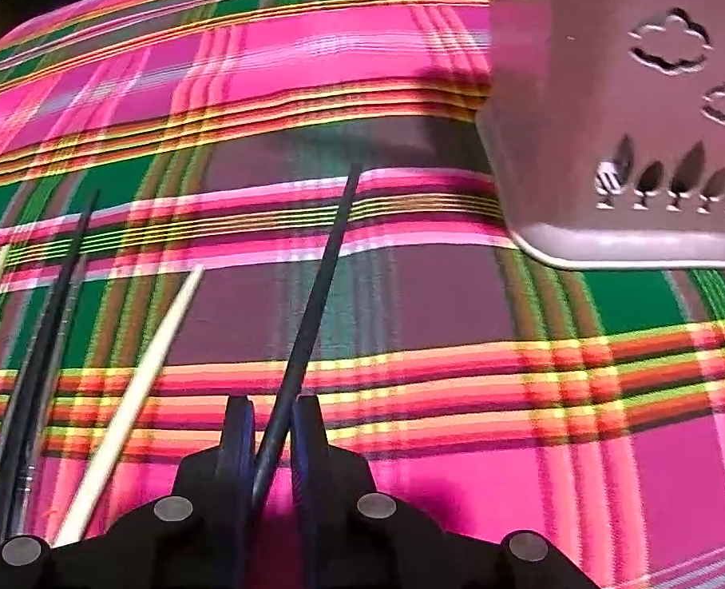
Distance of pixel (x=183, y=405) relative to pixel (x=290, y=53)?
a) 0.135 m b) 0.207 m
b

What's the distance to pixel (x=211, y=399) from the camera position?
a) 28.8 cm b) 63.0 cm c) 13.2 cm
c

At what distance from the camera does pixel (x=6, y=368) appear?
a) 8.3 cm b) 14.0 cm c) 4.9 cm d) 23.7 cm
b

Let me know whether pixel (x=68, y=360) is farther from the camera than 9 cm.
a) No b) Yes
b

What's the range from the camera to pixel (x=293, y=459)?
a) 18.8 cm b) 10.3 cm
b

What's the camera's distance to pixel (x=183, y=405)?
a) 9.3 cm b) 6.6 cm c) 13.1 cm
c

